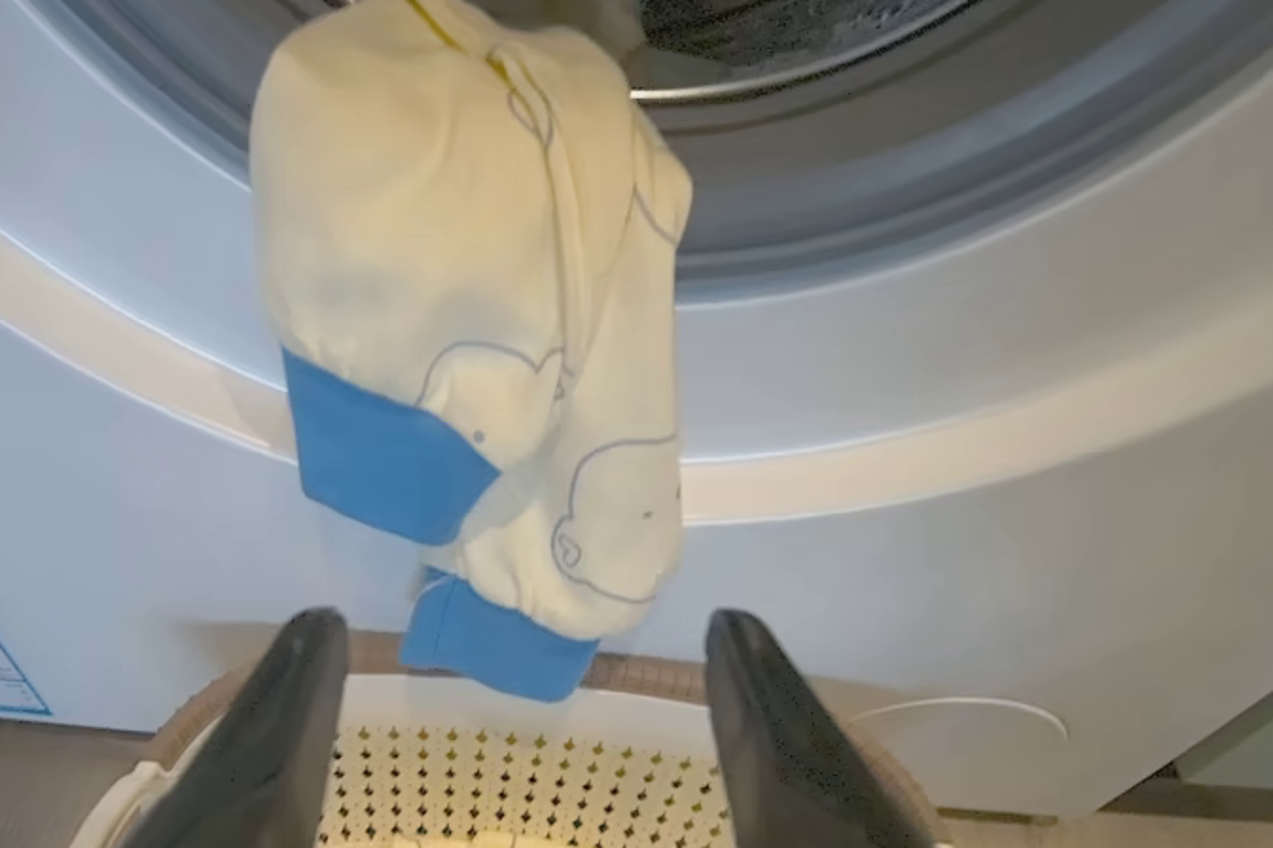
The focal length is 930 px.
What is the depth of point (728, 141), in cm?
26.1
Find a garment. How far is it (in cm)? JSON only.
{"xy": [463, 165], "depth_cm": 22.8}
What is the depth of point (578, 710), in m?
0.382
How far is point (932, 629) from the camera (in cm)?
34.3
